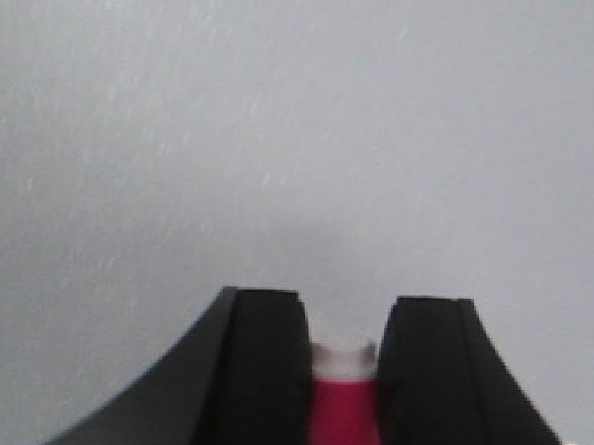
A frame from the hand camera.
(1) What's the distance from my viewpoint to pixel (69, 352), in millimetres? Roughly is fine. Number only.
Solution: 144
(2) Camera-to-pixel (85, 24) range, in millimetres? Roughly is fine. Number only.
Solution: 145
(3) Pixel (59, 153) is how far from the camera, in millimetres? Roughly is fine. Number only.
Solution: 144
